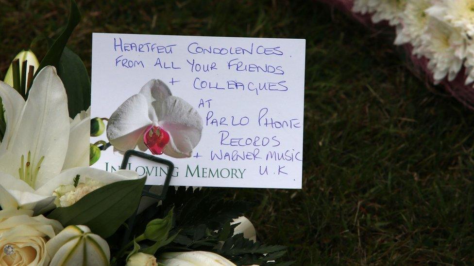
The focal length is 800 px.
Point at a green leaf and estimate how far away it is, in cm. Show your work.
Pixel: (103, 208)
Edge pixels: (50, 218), (141, 193)
Span in the image = √((141 - 50)² + (218 - 193)²) = 94 px
Physical span ≈ 5.1 cm
Depth = focal length · physical span / span in the image = 800 · 5.1 / 94 = 43.4 cm
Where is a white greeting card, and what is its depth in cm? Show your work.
Pixel: (201, 107)
Edge pixels: (92, 86), (302, 126)
Span in the image = √((302 - 92)² + (126 - 86)²) = 214 px
Physical span ≈ 13.3 cm
Depth = focal length · physical span / span in the image = 800 · 13.3 / 214 = 49.7 cm
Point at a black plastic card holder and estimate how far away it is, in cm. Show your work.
Pixel: (146, 187)
Edge pixels: (126, 243), (153, 155)
Span in the image = √((153 - 126)² + (243 - 155)²) = 92 px
Physical span ≈ 5.7 cm
Depth = focal length · physical span / span in the image = 800 · 5.7 / 92 = 49.6 cm
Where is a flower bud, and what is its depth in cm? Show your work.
Pixel: (194, 258)
Edge pixels: (159, 258), (235, 264)
Span in the image = √((235 - 159)² + (264 - 258)²) = 76 px
Physical span ≈ 4.3 cm
Depth = focal length · physical span / span in the image = 800 · 4.3 / 76 = 45.3 cm
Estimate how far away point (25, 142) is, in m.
0.458
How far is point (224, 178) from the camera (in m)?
0.502
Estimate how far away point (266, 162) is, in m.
0.500
